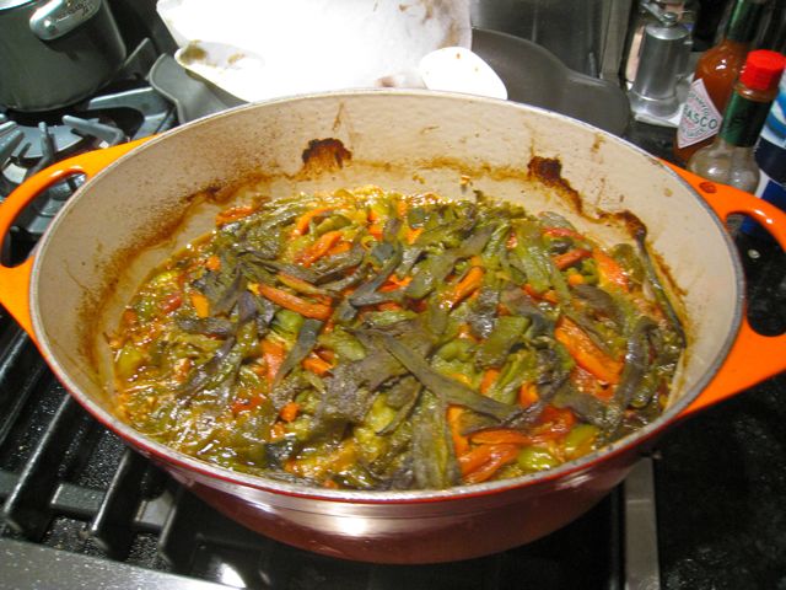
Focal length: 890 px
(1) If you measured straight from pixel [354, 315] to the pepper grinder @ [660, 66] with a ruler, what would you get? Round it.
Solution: 14 inches
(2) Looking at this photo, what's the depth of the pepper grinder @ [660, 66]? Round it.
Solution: 30 inches
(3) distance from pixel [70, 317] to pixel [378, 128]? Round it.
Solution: 10 inches
